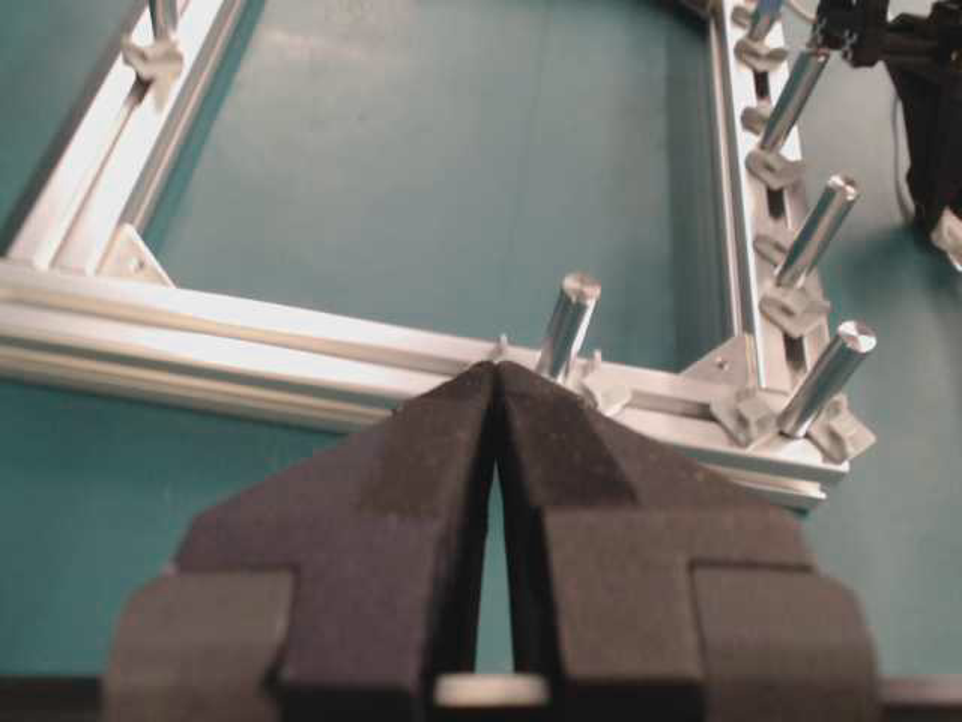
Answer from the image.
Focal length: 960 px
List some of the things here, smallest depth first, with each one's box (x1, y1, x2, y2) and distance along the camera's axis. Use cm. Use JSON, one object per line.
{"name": "silver metal rod", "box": [535, 272, 601, 381], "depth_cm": 29.2}
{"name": "silver metal rod", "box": [779, 320, 876, 438], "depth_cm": 29.5}
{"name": "aluminum profile frame", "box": [0, 0, 848, 508], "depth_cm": 32.5}
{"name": "silver metal rod", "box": [776, 174, 858, 287], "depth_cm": 33.7}
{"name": "silver metal rod", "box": [759, 48, 830, 150], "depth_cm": 39.4}

